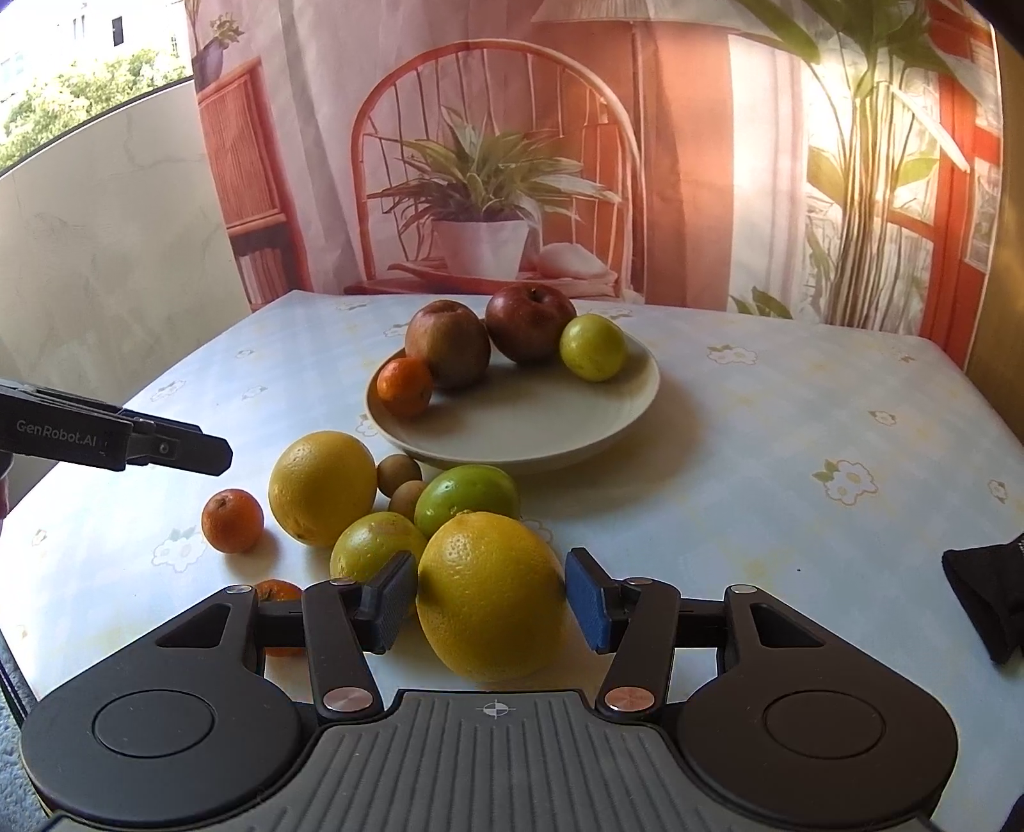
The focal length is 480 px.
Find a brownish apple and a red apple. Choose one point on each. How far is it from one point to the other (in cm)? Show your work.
Brownish apple: pixel (446, 333), depth ≈ 31.6 cm
Red apple: pixel (528, 316), depth ≈ 32.8 cm
Difference in the image plane ≈ 5.8 cm
Depth difference = 32.8 - 31.6 = 1.2 cm
Straight-line distance = √(difference in the image plane² + depth difference²) = √(5.8² + 1.2²) = 5.9 cm
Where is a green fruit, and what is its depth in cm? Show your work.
Position in the image: (467, 486)
Edges: (416, 507), (516, 487)
Span in pixels = √((516 - 416)² + (507 - 487)²) = 102 px
True span ≈ 4.5 cm
Depth = focal length × true span / span in pixels = 480 × 4.5 / 102 = 21.2 cm
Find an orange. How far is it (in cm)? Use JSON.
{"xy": [232, 515], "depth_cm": 23.0}
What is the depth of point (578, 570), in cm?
11.9
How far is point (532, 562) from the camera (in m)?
0.134
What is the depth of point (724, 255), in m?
0.499
